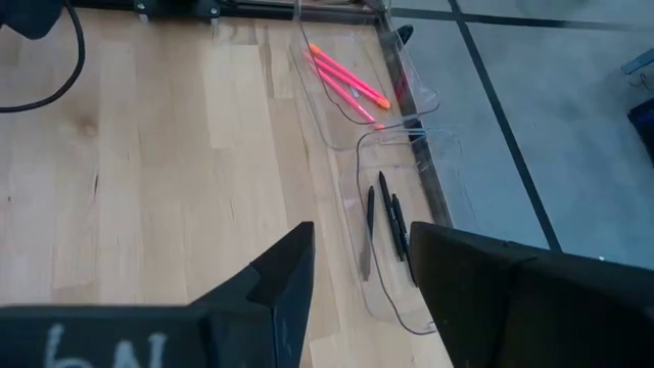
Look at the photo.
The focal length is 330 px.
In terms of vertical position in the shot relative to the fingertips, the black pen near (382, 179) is further up.
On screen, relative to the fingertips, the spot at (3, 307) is lower.
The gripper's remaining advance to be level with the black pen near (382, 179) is 42 cm.
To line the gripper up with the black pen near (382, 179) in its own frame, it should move 8 cm to the right and 13 cm down.
